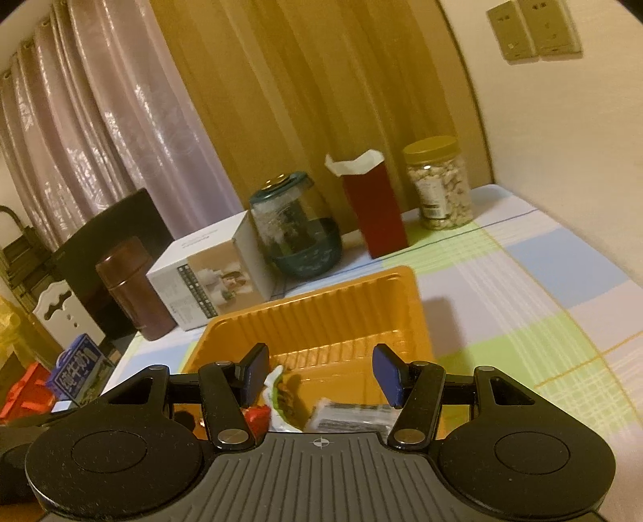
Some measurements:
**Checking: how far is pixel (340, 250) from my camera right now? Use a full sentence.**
The distance from the camera to pixel (340, 250) comes out to 506 mm.

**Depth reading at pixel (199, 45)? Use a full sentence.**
From the viewpoint of this photo, pixel (199, 45) is 399 mm away.

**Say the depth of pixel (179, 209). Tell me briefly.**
Along the camera's viewing axis, pixel (179, 209) is 1420 mm out.

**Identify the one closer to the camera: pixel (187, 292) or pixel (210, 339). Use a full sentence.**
The nearer to the camera, of pixel (187, 292) and pixel (210, 339), is pixel (210, 339).

